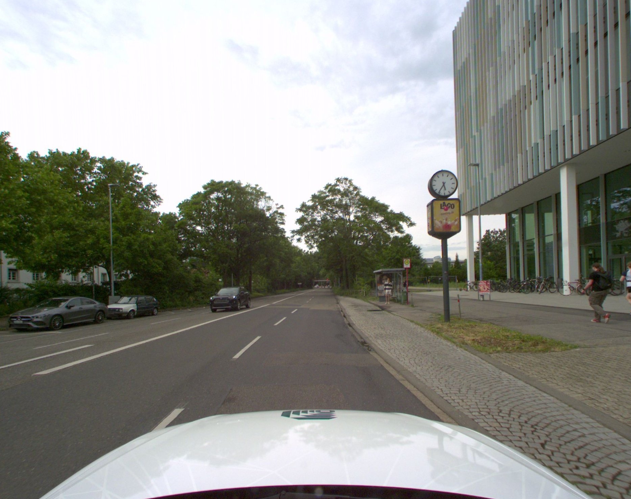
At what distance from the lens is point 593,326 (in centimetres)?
913

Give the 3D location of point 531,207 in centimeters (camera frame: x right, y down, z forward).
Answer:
(2112, -396, 3372)

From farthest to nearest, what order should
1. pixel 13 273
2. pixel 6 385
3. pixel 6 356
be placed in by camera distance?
pixel 13 273 > pixel 6 356 > pixel 6 385

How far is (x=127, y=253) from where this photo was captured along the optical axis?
2157 centimetres

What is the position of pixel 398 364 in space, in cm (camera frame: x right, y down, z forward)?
(164, 225, 638)

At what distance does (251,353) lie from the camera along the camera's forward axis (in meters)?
7.35

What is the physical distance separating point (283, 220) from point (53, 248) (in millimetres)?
22014

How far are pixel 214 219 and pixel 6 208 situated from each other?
81.3 feet

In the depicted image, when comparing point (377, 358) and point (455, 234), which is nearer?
point (377, 358)

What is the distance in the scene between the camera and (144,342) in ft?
28.9

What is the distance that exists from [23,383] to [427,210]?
1197 cm

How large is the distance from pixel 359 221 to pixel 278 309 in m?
23.9

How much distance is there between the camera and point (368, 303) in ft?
85.5

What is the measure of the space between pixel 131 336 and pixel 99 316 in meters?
7.98

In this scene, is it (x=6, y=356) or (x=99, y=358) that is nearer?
(x=99, y=358)

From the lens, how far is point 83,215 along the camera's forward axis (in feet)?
90.6

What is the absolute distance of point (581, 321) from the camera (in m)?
10.2

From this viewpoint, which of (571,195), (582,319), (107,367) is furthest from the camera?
(571,195)

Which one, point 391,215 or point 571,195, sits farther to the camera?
point 391,215

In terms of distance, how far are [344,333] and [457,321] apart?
429cm

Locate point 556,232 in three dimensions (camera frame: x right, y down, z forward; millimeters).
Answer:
(19863, -1286, 28242)

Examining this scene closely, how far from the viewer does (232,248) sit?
41413 millimetres

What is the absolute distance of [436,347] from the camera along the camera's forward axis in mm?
7731
